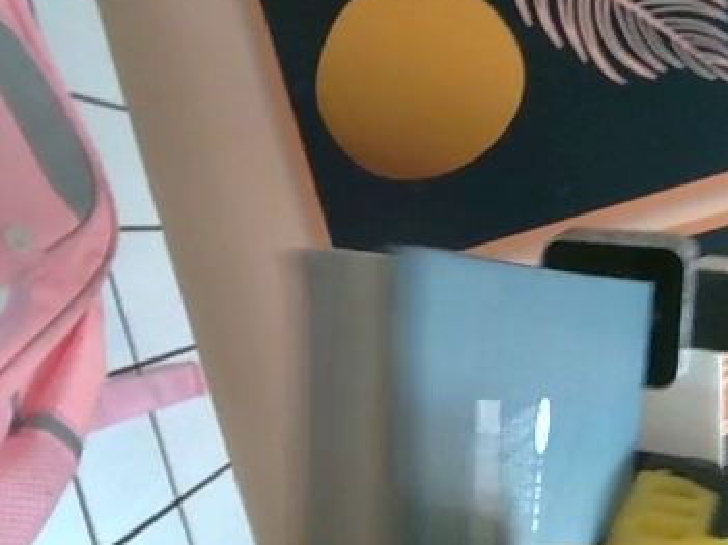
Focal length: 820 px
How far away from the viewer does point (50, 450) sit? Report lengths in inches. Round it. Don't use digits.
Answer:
fifteen inches
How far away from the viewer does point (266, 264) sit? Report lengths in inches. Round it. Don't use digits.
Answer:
twenty-nine inches
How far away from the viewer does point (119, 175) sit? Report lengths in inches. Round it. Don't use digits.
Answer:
twenty-five inches
